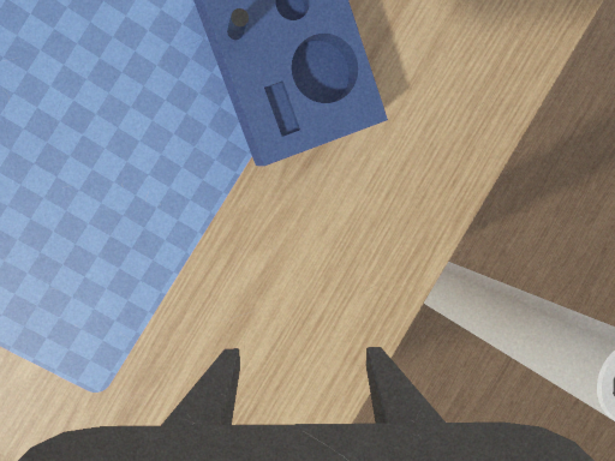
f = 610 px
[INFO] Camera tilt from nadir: 12°
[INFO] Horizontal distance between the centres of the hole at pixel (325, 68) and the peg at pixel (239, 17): 2.9 inches
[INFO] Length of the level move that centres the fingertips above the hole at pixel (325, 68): 5.9 inches
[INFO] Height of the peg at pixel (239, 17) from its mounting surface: 1.8 inches
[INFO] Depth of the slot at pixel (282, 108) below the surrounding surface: 0.4 inches
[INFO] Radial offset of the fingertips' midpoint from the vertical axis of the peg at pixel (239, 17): 6.1 inches
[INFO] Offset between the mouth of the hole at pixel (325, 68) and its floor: 1.2 inches
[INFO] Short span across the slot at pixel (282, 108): 0.6 inches
